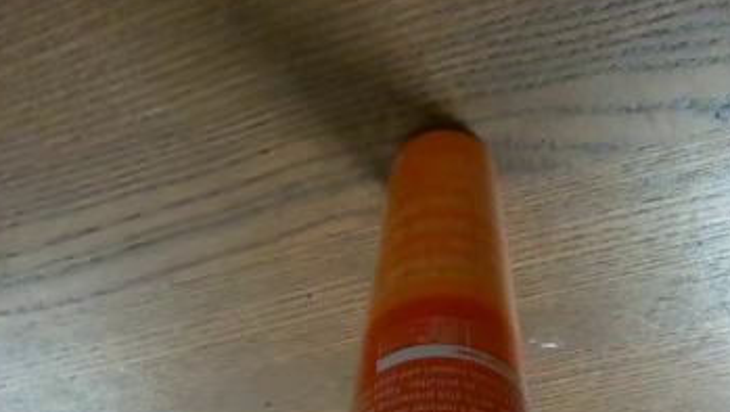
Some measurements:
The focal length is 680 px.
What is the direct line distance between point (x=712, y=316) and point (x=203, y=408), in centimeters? approx. 16.7 centimeters
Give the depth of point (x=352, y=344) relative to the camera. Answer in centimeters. approx. 21.2 centimeters
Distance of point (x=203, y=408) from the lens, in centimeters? approx. 23.2 centimeters
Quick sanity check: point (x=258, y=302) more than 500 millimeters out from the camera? no
